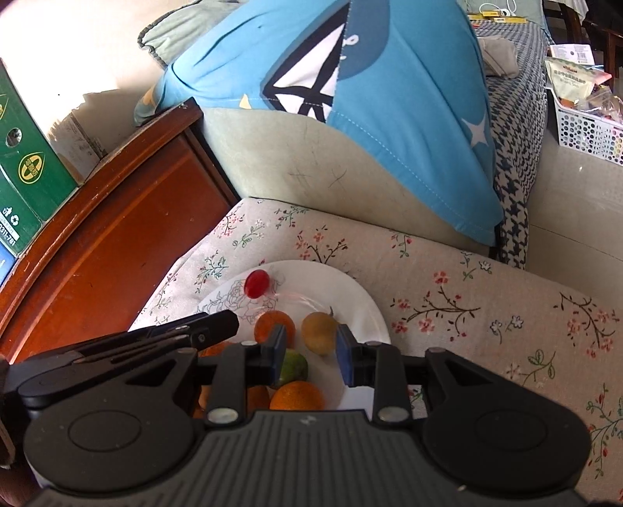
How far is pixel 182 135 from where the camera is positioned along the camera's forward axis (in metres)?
0.31

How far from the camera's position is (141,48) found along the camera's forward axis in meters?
0.37

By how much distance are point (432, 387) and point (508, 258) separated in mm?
231

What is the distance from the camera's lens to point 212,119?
295 mm

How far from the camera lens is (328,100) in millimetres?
172

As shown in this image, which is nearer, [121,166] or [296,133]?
[296,133]

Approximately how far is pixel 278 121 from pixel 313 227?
104 mm

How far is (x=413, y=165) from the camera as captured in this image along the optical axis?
6.60 inches

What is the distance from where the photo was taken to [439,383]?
0.07m

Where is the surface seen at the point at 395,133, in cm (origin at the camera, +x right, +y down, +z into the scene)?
(5.4, -7.8, 15.9)

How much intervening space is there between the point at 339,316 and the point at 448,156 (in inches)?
5.07

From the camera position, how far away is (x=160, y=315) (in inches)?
11.88

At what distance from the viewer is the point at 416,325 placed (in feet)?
0.59

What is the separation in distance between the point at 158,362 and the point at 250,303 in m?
0.17

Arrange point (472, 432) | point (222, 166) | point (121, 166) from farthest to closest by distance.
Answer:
point (222, 166) → point (121, 166) → point (472, 432)

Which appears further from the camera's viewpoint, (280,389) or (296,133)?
(296,133)

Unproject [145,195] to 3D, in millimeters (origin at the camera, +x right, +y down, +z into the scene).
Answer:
(-192, -79, 301)

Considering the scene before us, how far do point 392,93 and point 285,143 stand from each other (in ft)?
0.41

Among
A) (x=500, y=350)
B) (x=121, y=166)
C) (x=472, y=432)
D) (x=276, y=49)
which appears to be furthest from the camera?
(x=121, y=166)

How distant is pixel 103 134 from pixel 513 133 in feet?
2.56

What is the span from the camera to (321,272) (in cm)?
23.0

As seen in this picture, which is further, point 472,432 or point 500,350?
point 500,350

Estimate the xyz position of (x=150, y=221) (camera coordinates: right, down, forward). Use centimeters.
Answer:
(-19.2, -4.9, 31.6)
